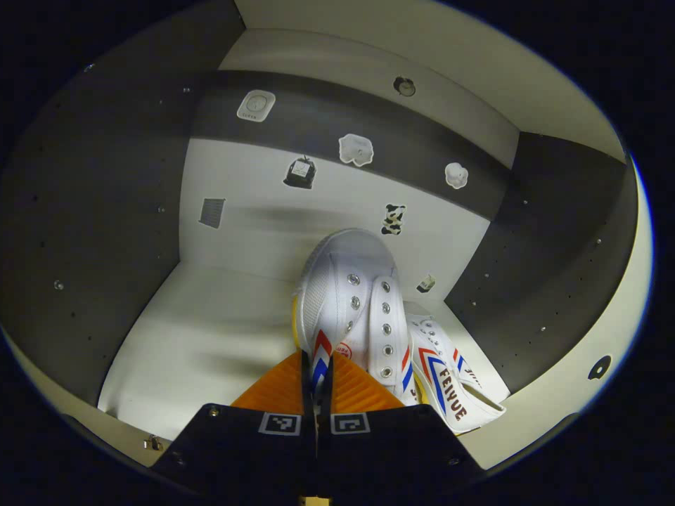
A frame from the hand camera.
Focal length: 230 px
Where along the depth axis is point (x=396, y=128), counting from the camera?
about 9.7 inches
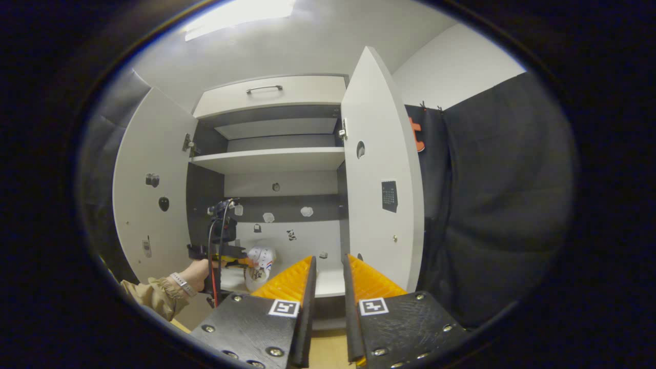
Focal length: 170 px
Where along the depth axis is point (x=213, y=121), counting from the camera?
about 16.7 inches
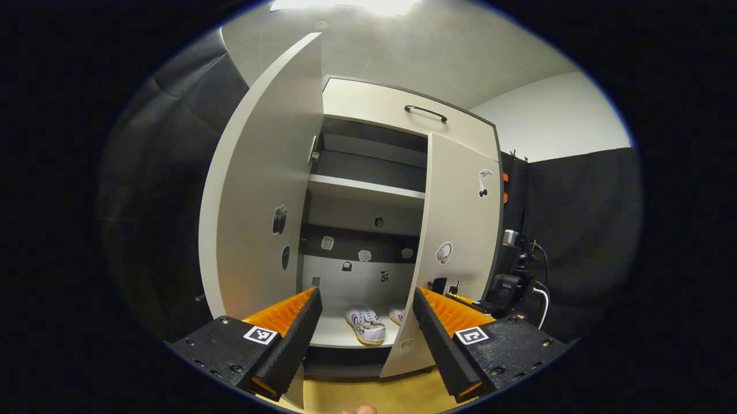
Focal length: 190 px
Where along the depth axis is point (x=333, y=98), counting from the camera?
about 14.6 inches
